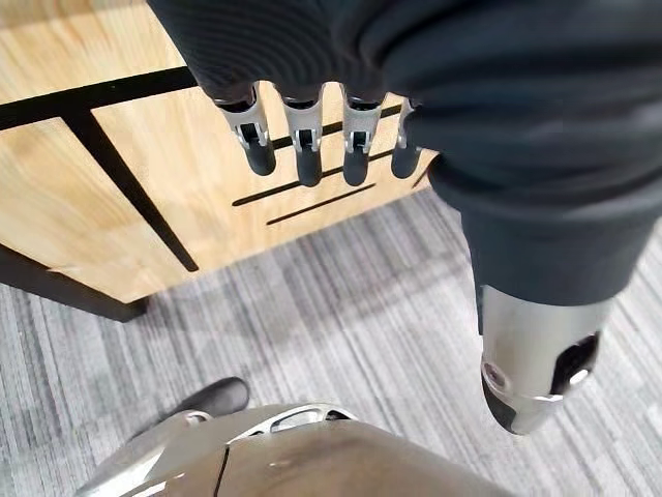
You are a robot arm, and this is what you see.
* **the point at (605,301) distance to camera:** 7.1 centimetres
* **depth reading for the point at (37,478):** 46.7 centimetres
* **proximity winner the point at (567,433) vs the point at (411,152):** the point at (411,152)
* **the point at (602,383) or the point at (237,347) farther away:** the point at (602,383)
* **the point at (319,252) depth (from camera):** 67.0 centimetres
